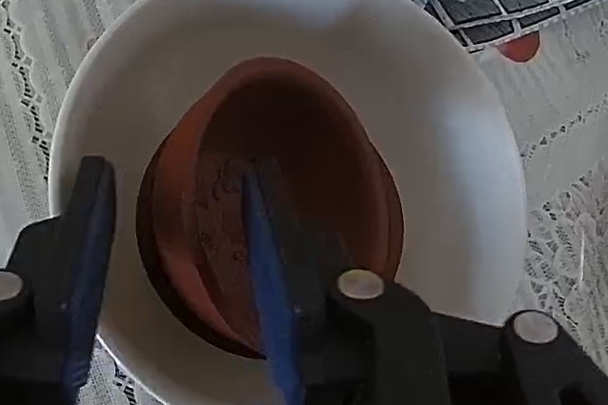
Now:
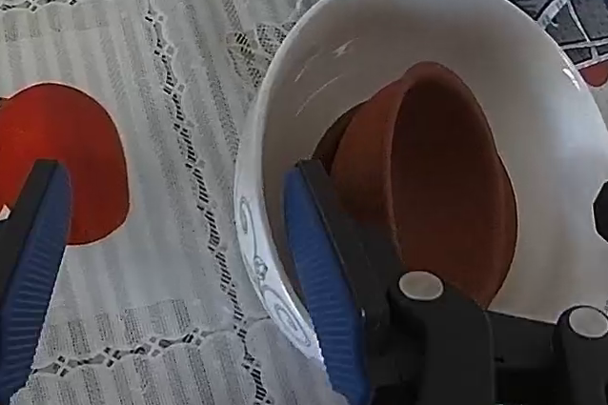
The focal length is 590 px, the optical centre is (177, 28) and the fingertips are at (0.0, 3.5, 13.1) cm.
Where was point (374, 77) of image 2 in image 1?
[209, 74]
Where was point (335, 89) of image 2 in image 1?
[171, 90]
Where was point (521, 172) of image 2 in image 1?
[405, 166]
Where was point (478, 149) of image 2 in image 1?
[345, 142]
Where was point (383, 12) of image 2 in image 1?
[214, 4]
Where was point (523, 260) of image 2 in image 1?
[414, 257]
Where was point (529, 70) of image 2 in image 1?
[402, 51]
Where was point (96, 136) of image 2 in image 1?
out of view
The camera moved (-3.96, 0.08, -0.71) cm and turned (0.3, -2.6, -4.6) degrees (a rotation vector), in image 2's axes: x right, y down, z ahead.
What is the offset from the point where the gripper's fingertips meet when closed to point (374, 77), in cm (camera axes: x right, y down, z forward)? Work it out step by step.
In image 1: (209, 74)
Lens distortion: small
With the camera's turn undone = (209, 74) rotated by (-0.3, 2.6, 4.6) degrees = (232, 81)
Shift in x = 232 − 374 = -142 px
Pixels from centre = 232 − 177 = 55 px
Depth = (focal length × move right − pixels from centre × move ahead) ÷ shift = (590 × (-3.96) − 55 × (-0.71)) ÷ (-142) = (-2336.4 − (-39.05)) ÷ (-142) = -2297.35 ÷ (-142) = 16.2 cm
Right of the camera ≈ 5.6 cm
Down from the camera ≈ 1.4 cm
Offset = (right, down, depth) − fingertips = (5.6, 1.4, 16.2) − (0.0, 3.5, 13.1) = (5.6, -2.1, 3.1) cm
Would closing now pinch that exact spot? no
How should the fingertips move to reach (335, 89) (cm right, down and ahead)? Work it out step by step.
In image 1: (171, 90)
Lens distortion: small
With the camera's turn undone = (171, 90) rotated by (-0.3, 2.6, 4.6) degrees = (193, 94)
Shift in x = 193 − 335 = -142 px
Pixels from centre = 193 − 177 = 16 px
Depth = (focal length × move right − pixels from centre × move ahead) ÷ shift = (590 × (-3.96) − 16 × (-0.71)) ÷ (-142) = (-2336.4 − (-11.36)) ÷ (-142) = -2325.04 ÷ (-142) = 16.4 cm
Right of the camera = (x − centre x) × depth ÷ focal length = (335 − 177) × 16.4 ÷ 590 = 4.4 cm
Down from the camera = (y − centre y) × depth ÷ focal length = (89 − 28) × 16.4 ÷ 590 = 1.7 cm
Offset = (right, down, depth) − fingertips = (4.4, 1.7, 16.4) − (0.0, 3.5, 13.1) = (4.4, -1.8, 3.3) cm
Would closing now pinch that exact spot? no
